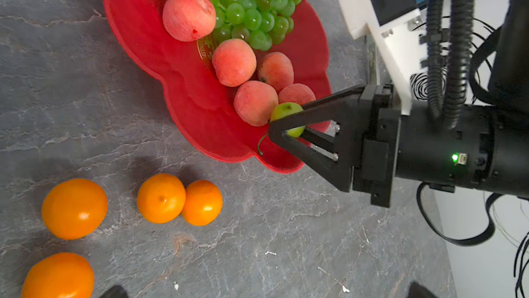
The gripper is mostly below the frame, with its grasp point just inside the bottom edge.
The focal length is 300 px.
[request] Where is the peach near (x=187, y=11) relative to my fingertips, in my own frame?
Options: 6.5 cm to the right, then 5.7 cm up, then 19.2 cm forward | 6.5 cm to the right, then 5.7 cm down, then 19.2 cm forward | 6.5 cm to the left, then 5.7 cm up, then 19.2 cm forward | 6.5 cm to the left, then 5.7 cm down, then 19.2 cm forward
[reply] 6.5 cm to the left, then 5.7 cm up, then 19.2 cm forward
